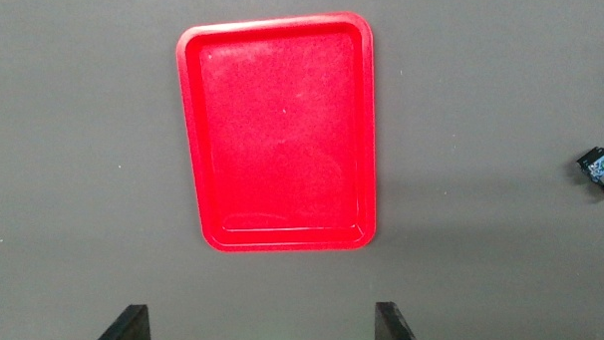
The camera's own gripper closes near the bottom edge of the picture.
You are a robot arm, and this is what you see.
Q1. Tell me the gap between the fingertips and the red tray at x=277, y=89.
A1. 17.2in

